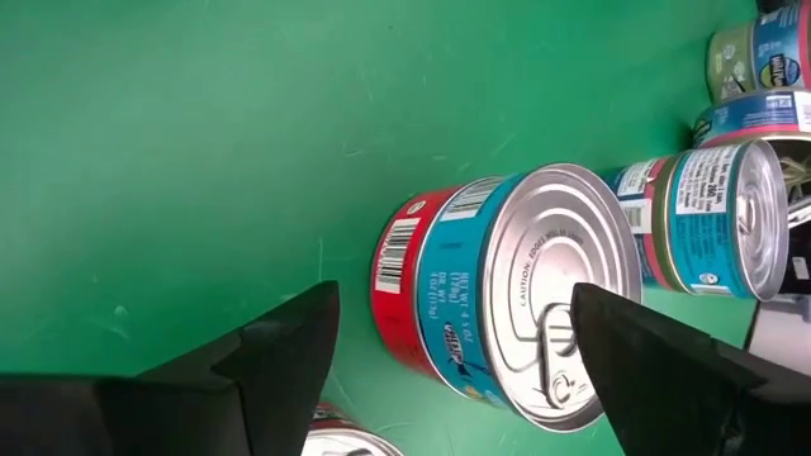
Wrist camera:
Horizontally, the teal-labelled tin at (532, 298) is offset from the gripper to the right.
